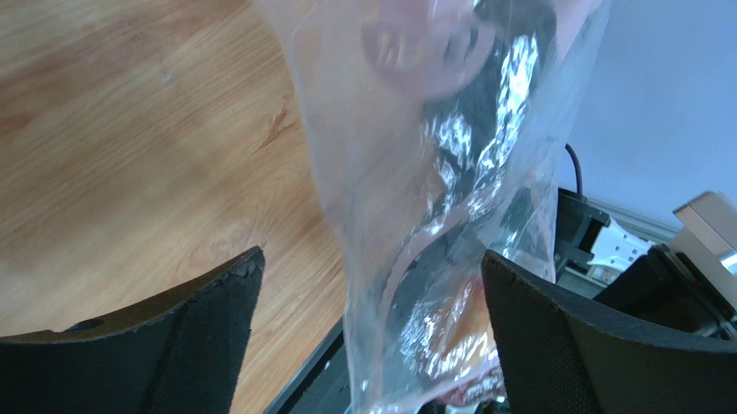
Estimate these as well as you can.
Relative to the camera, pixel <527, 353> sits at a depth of 7.8 cm.
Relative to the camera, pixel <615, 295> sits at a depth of 28.1 cm.
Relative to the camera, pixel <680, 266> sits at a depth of 25.0 cm.
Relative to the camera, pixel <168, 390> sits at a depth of 6.1 cm.
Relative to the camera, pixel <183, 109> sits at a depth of 14.7 cm.
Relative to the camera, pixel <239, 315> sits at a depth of 9.2 cm.
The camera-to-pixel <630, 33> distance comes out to 55.2 cm.
